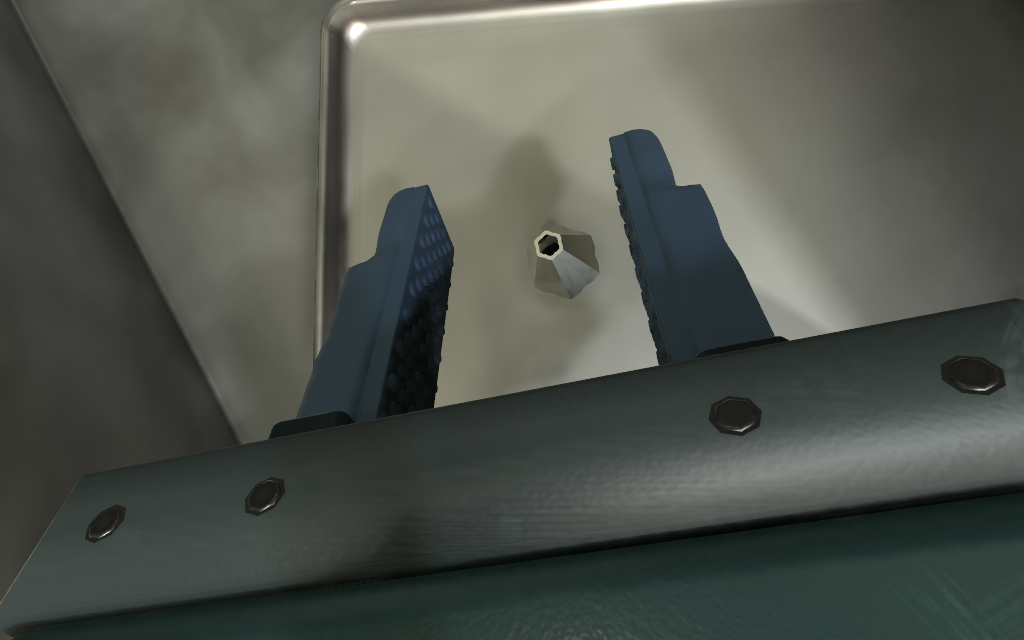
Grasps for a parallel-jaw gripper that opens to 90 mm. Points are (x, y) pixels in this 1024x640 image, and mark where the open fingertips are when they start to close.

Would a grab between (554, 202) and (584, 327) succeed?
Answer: Yes

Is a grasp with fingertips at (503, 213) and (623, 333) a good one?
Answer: Yes

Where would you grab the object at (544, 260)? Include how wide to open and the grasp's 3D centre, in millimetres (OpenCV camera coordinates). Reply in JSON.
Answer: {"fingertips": [[529, 227], [605, 307]], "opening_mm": 37, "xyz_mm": [18, -17, 203]}

